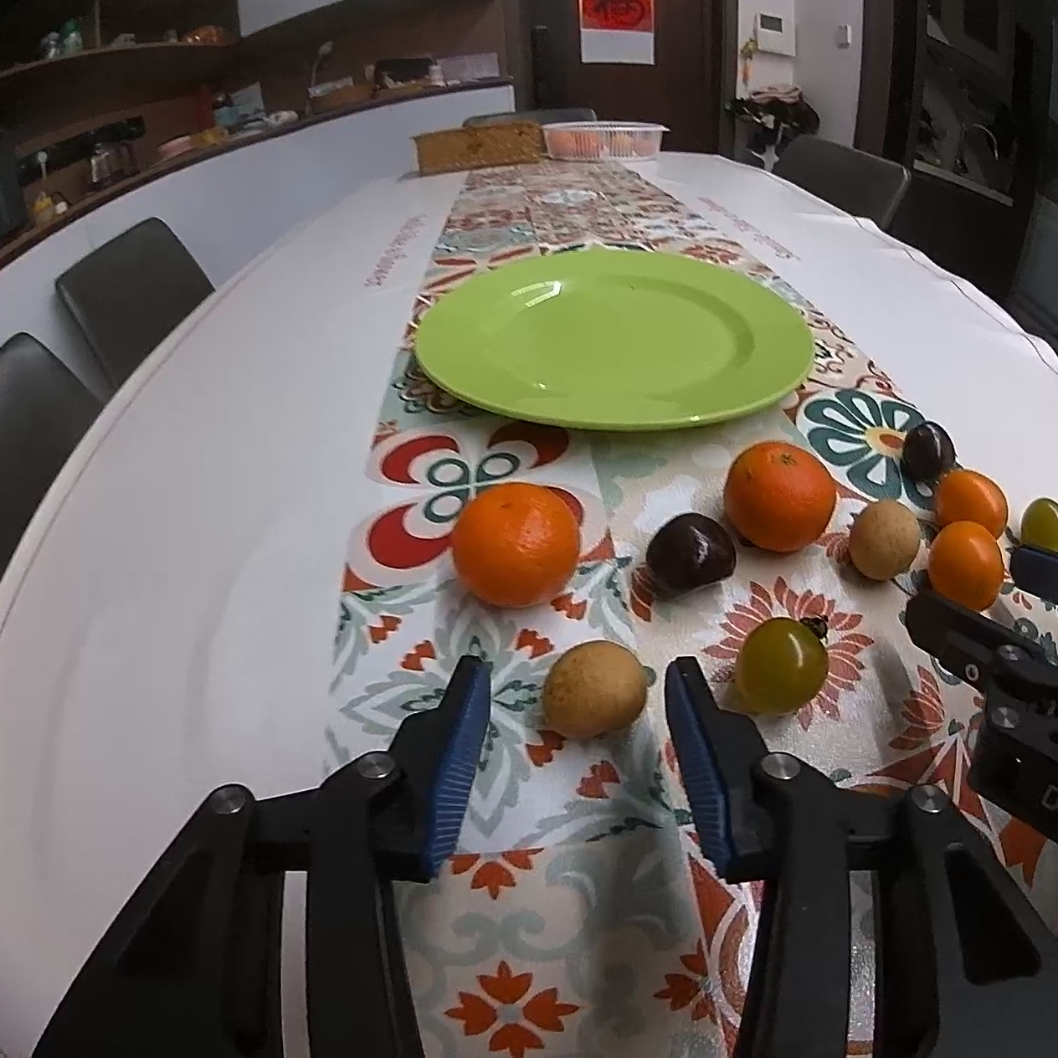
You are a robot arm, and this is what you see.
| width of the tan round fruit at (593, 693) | 3 centimeters |
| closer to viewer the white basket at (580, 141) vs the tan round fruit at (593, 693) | the tan round fruit |
